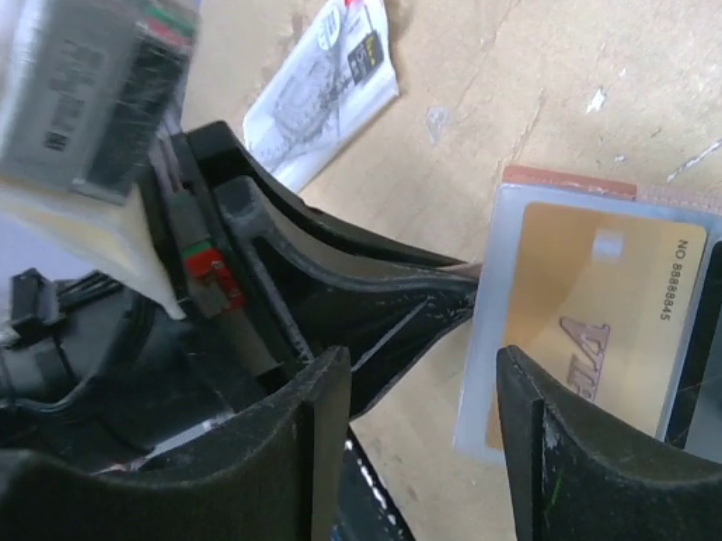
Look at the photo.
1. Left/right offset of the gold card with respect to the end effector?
0.059 m right
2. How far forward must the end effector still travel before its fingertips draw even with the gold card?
0.034 m
